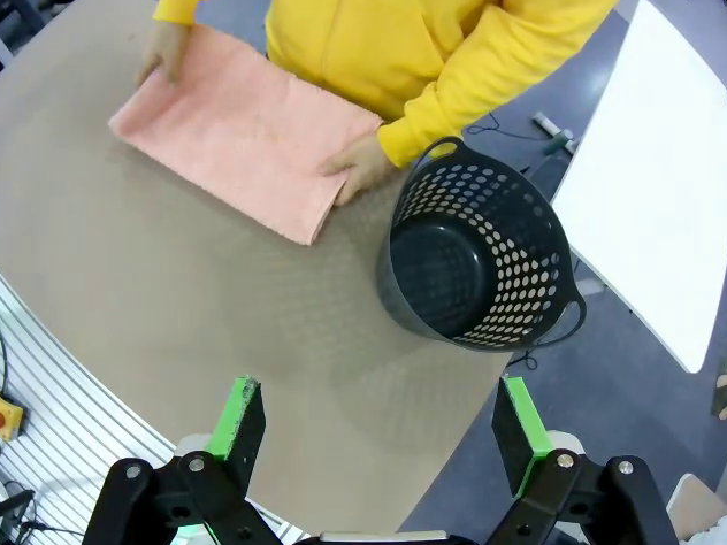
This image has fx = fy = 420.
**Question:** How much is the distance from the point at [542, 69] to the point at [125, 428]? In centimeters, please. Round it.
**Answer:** Just about 90 centimeters.

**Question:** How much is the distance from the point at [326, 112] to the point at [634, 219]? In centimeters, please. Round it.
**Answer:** Just about 70 centimeters.

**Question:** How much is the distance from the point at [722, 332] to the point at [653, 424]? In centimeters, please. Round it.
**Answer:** Just about 88 centimeters.

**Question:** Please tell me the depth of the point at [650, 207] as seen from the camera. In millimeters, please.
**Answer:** Close to 812 millimeters.

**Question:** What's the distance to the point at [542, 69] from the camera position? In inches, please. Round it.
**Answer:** Roughly 18 inches.

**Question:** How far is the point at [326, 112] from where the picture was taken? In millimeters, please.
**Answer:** The depth is 648 millimeters.

